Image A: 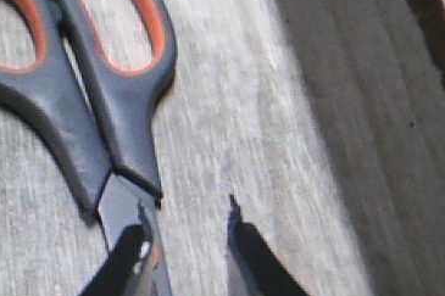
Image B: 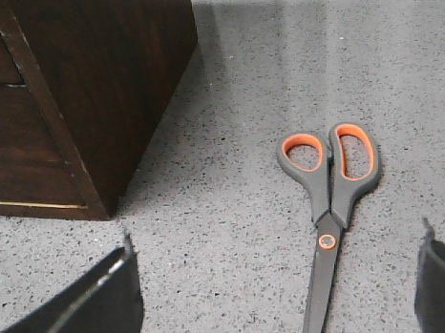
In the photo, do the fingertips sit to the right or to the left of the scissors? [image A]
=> Right
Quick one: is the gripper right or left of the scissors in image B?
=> Left
